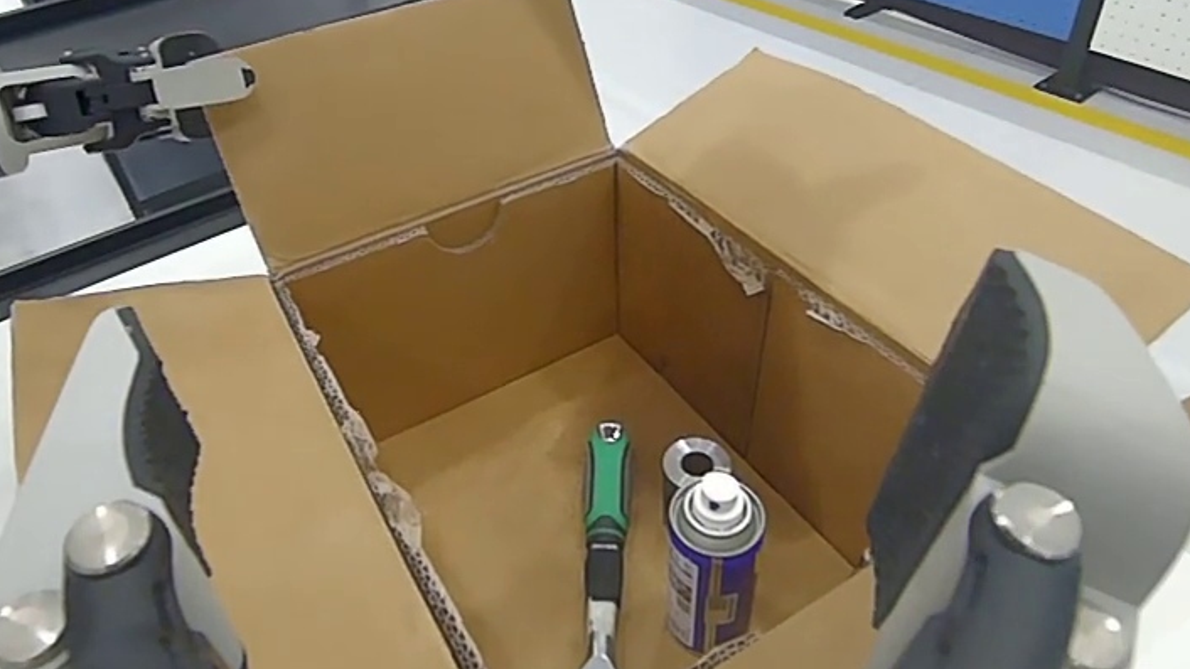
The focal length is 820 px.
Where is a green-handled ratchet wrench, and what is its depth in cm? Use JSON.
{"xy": [599, 567], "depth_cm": 43.2}
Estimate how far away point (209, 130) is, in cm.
43.5
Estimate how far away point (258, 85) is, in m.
0.436
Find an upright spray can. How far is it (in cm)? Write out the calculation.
Location: (710, 560)
Opposite edges: (670, 561), (758, 560)
Size in the image = √((758 - 670)² + (561 - 560)²) = 88 px
Physical size ≈ 3.9 cm
Depth = focal length × physical size / size in the image = 820 × 3.9 / 88 = 36.3 cm
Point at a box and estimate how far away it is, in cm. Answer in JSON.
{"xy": [427, 125], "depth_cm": 47.7}
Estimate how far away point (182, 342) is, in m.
0.384
